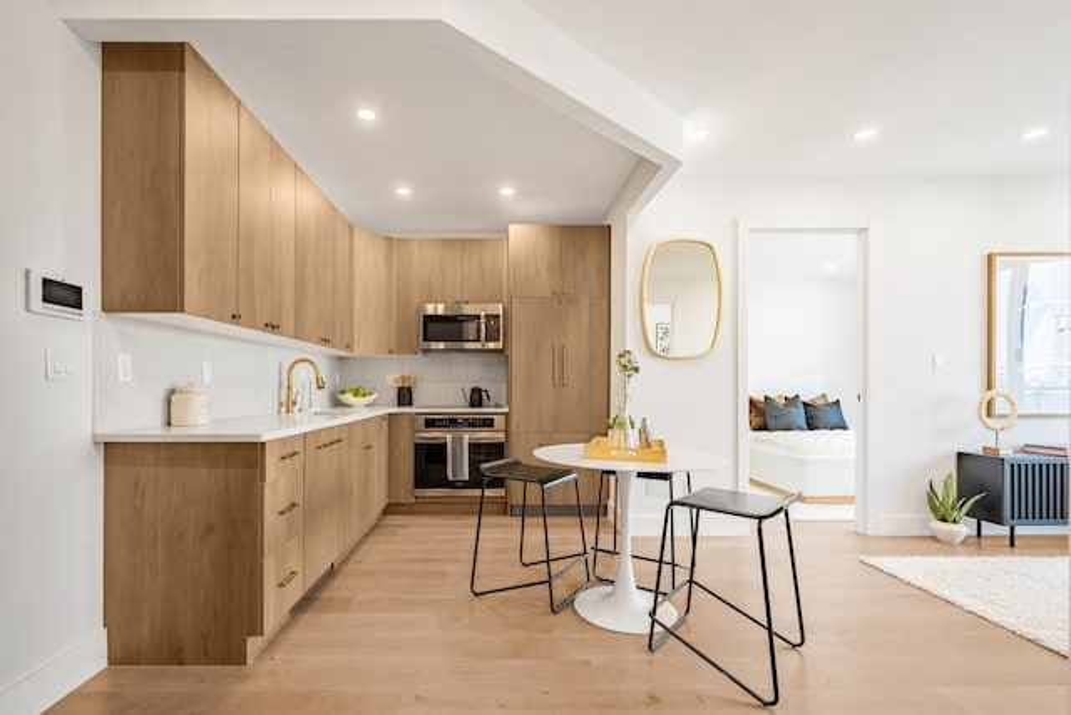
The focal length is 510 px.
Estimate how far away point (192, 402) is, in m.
2.277
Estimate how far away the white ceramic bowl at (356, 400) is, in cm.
422.7
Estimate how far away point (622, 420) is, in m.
2.424
